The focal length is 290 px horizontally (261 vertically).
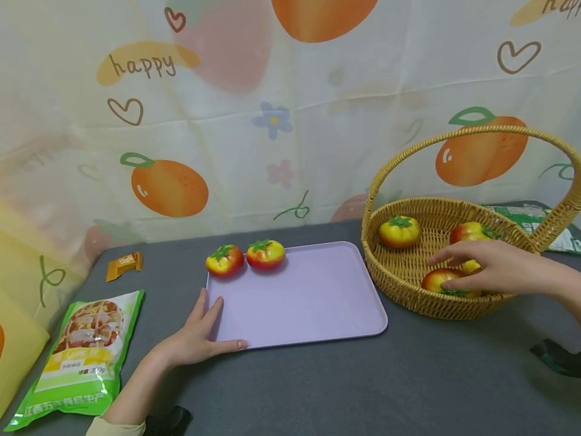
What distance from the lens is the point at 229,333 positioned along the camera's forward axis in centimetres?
47.4

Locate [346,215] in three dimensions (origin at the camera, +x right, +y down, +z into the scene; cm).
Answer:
(12.7, -0.6, 67.8)

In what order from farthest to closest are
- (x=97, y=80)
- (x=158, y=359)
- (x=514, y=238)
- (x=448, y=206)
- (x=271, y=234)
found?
(x=271, y=234) > (x=448, y=206) > (x=514, y=238) > (x=97, y=80) > (x=158, y=359)

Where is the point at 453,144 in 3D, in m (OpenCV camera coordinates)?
(0.303, -0.152, 0.570)

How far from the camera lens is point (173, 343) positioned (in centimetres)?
38.8

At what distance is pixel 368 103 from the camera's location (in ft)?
1.649

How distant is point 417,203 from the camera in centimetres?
59.7

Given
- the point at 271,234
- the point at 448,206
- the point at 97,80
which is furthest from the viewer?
the point at 271,234

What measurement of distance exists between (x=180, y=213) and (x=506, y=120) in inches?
25.63

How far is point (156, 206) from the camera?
615 mm

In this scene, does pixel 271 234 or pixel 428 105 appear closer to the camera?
pixel 428 105

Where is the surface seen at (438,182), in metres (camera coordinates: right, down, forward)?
(0.307, -0.082, 0.633)

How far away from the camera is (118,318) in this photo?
0.487 meters

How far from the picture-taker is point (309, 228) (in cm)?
69.6

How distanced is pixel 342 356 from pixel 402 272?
202mm

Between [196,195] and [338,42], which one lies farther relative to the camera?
[196,195]

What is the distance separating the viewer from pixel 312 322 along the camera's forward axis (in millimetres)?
476

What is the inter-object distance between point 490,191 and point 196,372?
26.85 inches

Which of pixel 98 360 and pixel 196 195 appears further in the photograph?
pixel 196 195

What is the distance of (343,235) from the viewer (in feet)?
2.350

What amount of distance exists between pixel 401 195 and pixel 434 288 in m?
0.260

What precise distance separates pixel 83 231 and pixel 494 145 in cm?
86.1

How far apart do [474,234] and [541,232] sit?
0.283ft
